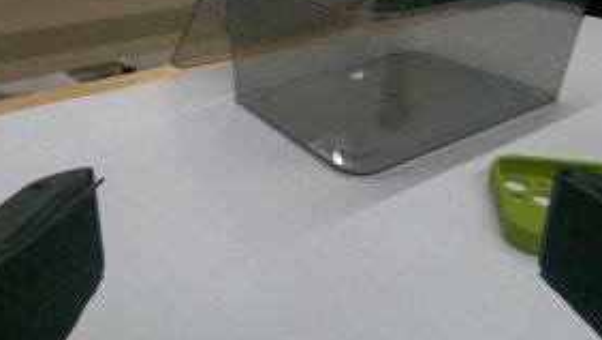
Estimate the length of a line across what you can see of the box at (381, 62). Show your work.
True size ≈ 25.6 cm
Endpoints: (235, 85), (577, 33)
Size in the image = √((577 − 235)² + (85 − 33)²) = 346 px
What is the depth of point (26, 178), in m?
0.29
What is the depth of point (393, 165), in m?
0.29
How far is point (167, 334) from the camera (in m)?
0.18
